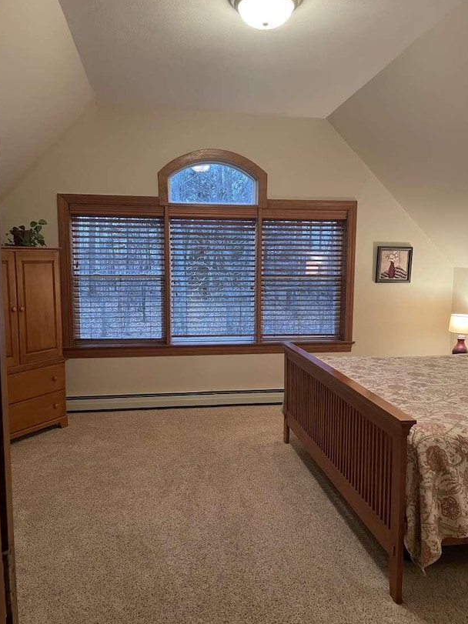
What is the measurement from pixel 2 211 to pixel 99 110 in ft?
4.11

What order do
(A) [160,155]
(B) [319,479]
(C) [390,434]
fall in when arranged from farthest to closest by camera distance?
(A) [160,155] > (B) [319,479] > (C) [390,434]

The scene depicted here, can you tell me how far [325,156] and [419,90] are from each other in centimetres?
148

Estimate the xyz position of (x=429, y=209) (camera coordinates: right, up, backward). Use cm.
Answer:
(184, 97, -425)

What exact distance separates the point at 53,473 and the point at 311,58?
3294mm

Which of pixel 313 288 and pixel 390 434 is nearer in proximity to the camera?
pixel 390 434

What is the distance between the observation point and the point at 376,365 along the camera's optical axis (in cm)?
322

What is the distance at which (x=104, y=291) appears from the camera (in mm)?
4368

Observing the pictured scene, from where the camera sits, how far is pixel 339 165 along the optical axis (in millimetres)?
4487

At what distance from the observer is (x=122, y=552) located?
2254 mm

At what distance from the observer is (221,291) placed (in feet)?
15.0

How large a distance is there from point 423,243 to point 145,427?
10.9 feet

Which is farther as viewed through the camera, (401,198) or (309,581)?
(401,198)

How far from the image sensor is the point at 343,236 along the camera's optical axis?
4634 mm

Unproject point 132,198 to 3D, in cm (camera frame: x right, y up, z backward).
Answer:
(-96, 107, -424)

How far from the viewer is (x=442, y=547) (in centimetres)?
224

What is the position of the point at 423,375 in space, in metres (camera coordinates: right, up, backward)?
(1.23, -0.42, -2.93)

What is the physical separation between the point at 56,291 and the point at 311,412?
2333 mm

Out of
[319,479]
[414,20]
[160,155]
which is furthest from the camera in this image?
[160,155]

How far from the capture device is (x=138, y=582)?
6.66 feet

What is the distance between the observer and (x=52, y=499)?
275 cm

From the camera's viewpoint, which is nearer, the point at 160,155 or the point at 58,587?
the point at 58,587

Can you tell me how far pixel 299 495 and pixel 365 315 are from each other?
2403 mm
